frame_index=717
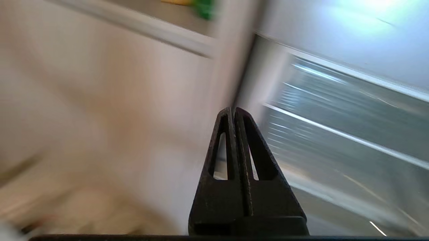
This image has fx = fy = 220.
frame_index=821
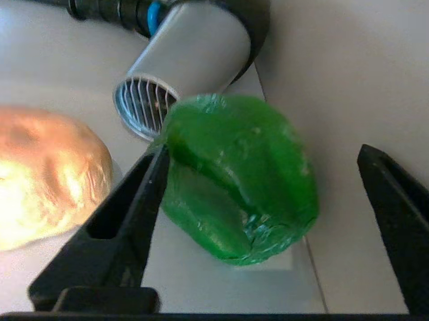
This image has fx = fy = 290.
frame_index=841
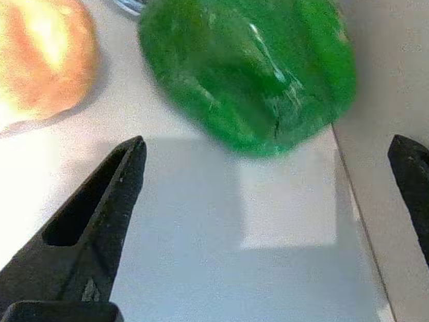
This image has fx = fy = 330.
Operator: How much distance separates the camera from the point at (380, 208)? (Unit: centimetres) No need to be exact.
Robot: 15 centimetres.
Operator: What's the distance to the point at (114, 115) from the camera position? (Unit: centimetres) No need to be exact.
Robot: 17 centimetres.
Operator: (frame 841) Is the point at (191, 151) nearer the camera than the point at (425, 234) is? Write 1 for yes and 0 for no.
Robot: 0
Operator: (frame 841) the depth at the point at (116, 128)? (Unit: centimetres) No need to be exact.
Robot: 17 centimetres.
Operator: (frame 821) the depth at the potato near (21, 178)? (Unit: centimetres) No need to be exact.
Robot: 14 centimetres.
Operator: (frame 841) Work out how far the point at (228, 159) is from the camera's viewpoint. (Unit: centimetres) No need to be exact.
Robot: 17 centimetres.
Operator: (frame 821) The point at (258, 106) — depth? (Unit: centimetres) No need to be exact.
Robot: 15 centimetres.
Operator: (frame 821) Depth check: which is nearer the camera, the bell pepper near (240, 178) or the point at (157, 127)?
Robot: The bell pepper near (240, 178).
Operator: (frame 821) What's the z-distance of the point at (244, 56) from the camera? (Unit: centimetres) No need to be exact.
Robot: 26 centimetres.
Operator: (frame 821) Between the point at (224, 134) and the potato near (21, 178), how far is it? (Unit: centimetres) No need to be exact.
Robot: 9 centimetres.
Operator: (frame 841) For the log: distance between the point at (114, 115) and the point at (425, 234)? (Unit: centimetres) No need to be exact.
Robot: 14 centimetres.
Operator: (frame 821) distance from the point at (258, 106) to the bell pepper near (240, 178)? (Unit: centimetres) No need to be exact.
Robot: 4 centimetres.
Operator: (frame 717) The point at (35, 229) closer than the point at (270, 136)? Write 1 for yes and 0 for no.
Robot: 0
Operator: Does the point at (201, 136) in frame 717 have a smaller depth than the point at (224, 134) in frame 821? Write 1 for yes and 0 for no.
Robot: 0
